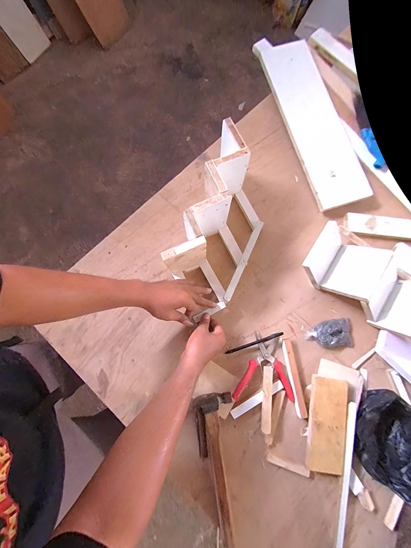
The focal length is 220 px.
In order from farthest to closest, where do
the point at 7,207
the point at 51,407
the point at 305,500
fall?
the point at 7,207, the point at 305,500, the point at 51,407

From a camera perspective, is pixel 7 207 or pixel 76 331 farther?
pixel 7 207

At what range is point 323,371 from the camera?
0.547 metres

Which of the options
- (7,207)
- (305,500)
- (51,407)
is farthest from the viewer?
(7,207)

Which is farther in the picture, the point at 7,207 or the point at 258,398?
the point at 7,207

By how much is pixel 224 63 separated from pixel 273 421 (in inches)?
80.62

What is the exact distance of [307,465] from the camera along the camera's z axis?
50.0cm

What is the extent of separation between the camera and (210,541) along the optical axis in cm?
108.9

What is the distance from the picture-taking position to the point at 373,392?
52.1cm

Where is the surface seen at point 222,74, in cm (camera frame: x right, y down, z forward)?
(11.5, -134.4, 149.8)

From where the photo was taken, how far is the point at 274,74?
656mm

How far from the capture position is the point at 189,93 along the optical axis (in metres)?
1.409

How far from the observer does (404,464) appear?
49.9cm

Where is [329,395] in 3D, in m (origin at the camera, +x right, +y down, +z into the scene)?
(0.286, 0.283, 0.515)

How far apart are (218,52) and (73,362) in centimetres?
203.6

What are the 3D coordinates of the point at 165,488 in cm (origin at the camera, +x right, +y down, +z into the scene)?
(-22.6, 122.0, 126.4)

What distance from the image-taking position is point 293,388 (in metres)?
0.545

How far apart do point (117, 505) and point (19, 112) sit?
6.412 ft

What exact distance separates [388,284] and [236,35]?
6.378 ft

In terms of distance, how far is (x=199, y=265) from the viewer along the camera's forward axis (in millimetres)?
596

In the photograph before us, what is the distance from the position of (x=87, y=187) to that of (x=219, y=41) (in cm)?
136.3

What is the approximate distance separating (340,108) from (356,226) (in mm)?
357

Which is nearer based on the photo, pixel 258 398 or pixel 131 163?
pixel 258 398
